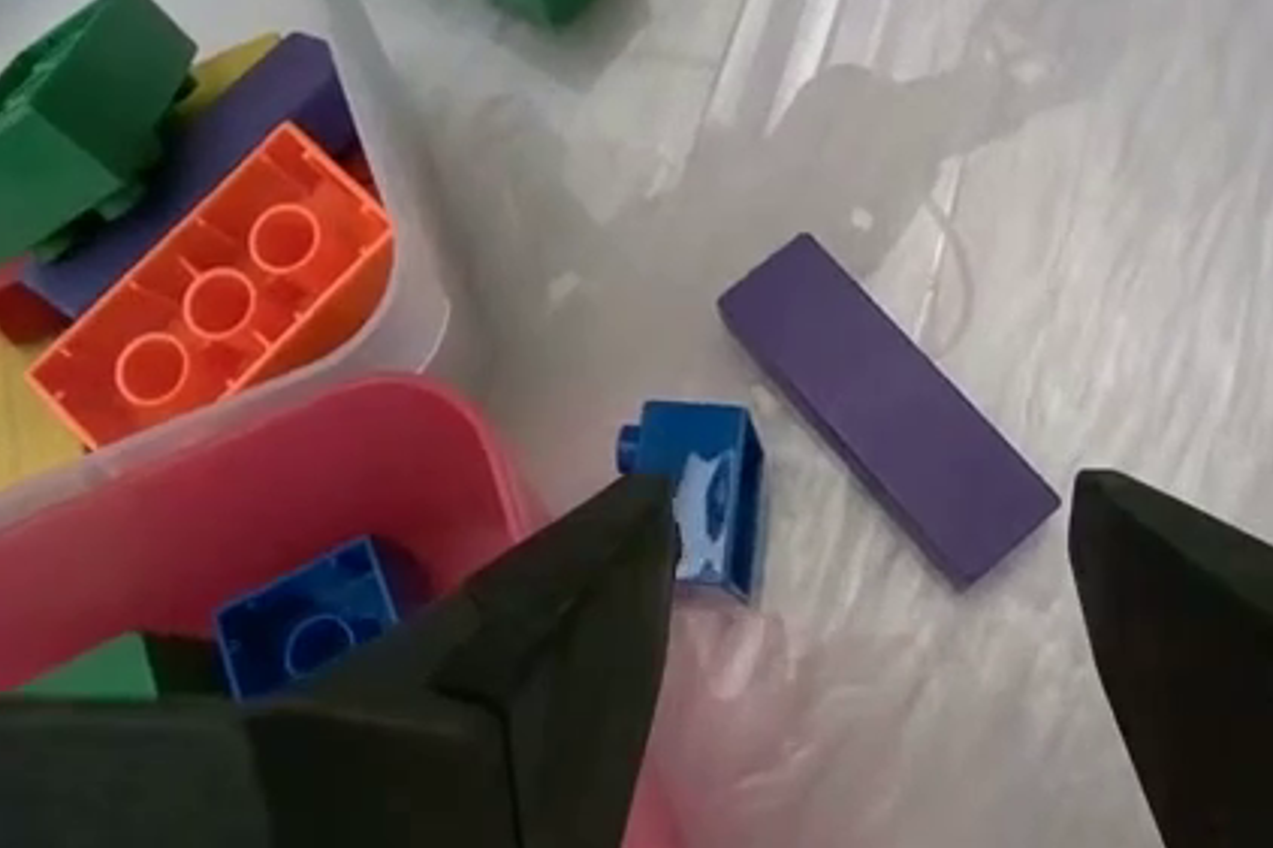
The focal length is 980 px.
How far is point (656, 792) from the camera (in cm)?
18.3
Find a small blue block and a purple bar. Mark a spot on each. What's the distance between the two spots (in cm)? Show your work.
Small blue block: pixel (692, 445), depth: about 17.5 cm
Purple bar: pixel (960, 490), depth: about 18.6 cm
Offset across the image: about 5.1 cm
Depth offset = 18.6 - 17.5 = 1.1 cm
Straight-line distance = sqrt(offset across the image^2 + depth offset^2) = sqrt(5.1^2 + 1.1^2) = 5.2 cm
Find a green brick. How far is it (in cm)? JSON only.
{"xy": [46, 155], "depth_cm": 16.7}
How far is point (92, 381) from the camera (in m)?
0.172
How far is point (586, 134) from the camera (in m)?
0.236
